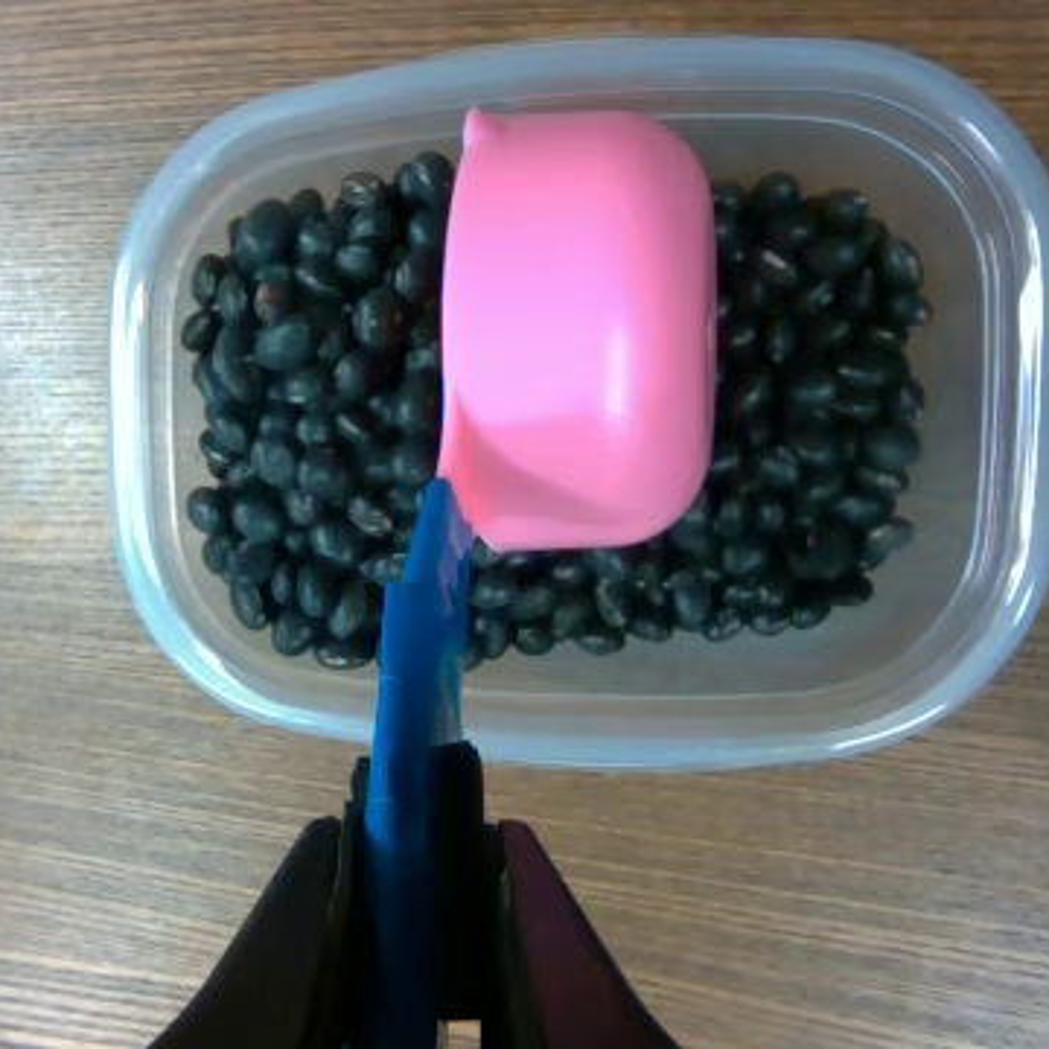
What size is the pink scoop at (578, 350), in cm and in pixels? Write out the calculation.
Real span ≈ 6.6 cm
Edges: (578, 115), (578, 546)
Apparent span = 546 - 115 = 431 px
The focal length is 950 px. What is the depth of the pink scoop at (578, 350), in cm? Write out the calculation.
Distance from the camera = focal length × real span / apparent span = 950 × 6.6 / 431 = 14.5 cm
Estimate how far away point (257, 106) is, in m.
0.16
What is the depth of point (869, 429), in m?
0.18
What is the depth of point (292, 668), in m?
0.18
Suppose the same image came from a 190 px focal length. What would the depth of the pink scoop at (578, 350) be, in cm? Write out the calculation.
Distance from the camera = focal length × real span / apparent span = 190 × 6.6 / 431 = 2.9 cm
